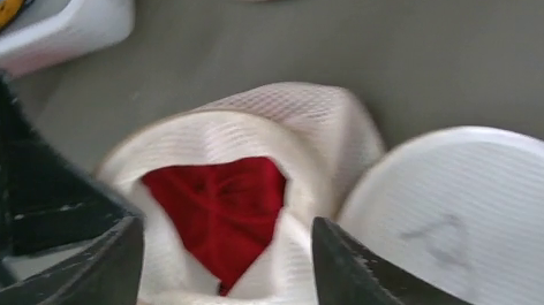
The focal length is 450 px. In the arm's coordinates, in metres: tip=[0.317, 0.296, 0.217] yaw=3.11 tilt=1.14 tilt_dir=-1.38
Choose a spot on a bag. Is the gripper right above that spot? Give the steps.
Bag: pixel (250, 116)
Spot straight below the gripper: (345, 248)
Error right in the image ≈ -0.031 m
Error up in the image ≈ 0.072 m
Image right, in the arm's axes = (cos(yaw), sin(yaw)) = (cos(3.11), sin(3.11)) = (-1.000, 0.032)
Image up, in the arm's axes = (-sin(yaw), cos(yaw)) = (-0.032, -1.000)
Move = error right × image right + error up × image up = -0.031 × (-1.000, 0.032) + 0.072 × (-0.032, -1.000) = (0.029, -0.073) m
New position = tip + move = (0.317, 0.296) + (0.029, -0.073) = (0.346, 0.223) m
Length of the move = √(0.029² + (-0.073)²) = 0.079 m
Lined up (within 0.02 m)? 0.079 ≥ 0.02, so no
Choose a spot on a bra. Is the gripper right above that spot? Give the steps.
Bra: pixel (221, 210)
Spot straight below the gripper: (345, 248)
Error right in the image ≈ -0.073 m
Error up in the image ≈ 0.025 m
Image right, in the arm's axes = (cos(yaw), sin(yaw)) = (cos(3.11), sin(3.11)) = (-1.000, 0.032)
Image up, in the arm's axes = (-sin(yaw), cos(yaw)) = (-0.032, -1.000)
Move = error right × image right + error up × image up = -0.073 × (-1.000, 0.032) + 0.025 × (-0.032, -1.000) = (0.072, -0.027) m
New position = tip + move = (0.317, 0.296) + (0.072, -0.027) = (0.389, 0.269) m
Length of the move = √(0.072² + (-0.027)²) = 0.077 m
Lined up (within 0.02 m)? 0.077 ≥ 0.02, so no
